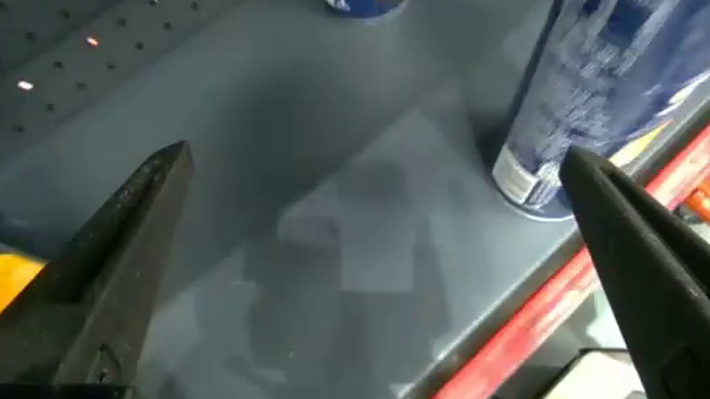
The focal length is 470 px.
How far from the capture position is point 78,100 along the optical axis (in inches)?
12.02

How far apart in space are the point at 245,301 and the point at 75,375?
0.635 feet

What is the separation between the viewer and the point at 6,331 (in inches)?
2.75

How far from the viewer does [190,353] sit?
0.824ft

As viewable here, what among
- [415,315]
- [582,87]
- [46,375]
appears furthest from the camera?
[415,315]

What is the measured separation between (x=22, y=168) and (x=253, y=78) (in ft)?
0.533

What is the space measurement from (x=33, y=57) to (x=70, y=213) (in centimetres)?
9.7

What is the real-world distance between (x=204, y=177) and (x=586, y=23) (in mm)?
223

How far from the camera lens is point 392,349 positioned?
246mm

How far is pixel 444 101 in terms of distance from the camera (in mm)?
298

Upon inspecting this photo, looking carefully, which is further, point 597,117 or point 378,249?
point 378,249

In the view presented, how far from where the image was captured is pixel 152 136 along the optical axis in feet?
0.994

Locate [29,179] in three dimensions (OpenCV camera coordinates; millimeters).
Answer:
(-211, -13, 295)

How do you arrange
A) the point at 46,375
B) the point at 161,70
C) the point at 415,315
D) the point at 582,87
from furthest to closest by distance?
1. the point at 161,70
2. the point at 415,315
3. the point at 582,87
4. the point at 46,375

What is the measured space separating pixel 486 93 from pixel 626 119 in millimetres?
140

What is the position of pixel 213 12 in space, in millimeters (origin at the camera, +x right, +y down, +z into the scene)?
(-102, -135, 330)

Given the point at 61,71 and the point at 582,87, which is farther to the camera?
the point at 61,71

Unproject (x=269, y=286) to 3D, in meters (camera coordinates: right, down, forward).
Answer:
(-0.048, 0.049, 0.262)

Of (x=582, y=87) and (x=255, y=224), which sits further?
(x=255, y=224)

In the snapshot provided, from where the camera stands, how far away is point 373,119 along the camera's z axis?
0.975ft

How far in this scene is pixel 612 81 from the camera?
0.500 feet

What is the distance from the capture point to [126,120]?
1.008 ft

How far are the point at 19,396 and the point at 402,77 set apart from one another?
0.278m
